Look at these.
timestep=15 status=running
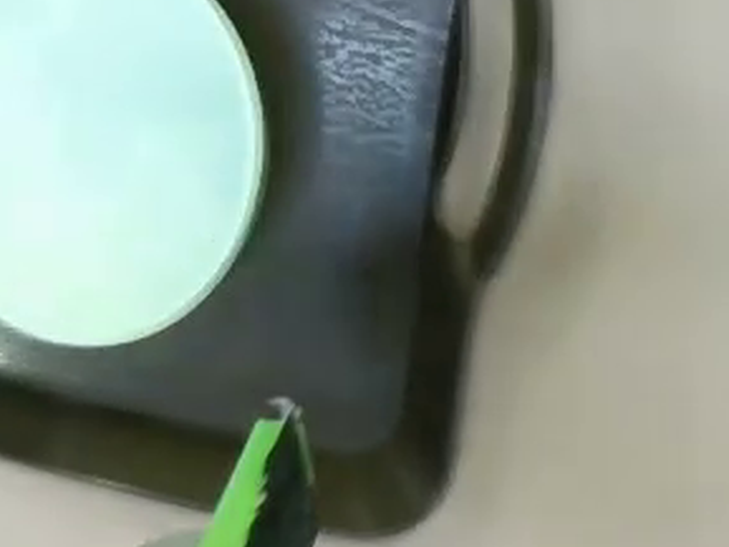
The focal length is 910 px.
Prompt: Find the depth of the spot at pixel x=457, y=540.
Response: 319 mm.

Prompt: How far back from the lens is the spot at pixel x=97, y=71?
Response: 269 mm.

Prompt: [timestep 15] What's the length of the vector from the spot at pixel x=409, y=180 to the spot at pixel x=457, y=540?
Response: 131 mm.

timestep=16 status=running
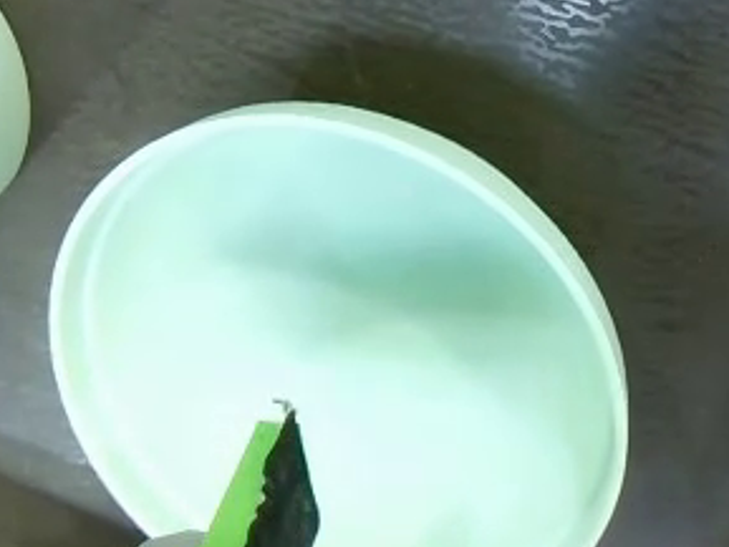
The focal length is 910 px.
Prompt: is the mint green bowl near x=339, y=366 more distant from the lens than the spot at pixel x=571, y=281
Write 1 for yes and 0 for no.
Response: 1

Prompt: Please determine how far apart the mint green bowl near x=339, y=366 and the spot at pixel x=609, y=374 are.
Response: 78 mm.

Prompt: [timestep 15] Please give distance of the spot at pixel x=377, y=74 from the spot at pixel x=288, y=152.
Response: 37 mm.

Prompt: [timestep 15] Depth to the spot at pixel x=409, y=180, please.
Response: 282 mm.

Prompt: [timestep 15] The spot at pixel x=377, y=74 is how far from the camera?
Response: 275 mm.

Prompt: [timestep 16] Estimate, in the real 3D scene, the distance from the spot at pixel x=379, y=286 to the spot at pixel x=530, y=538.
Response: 63 mm.

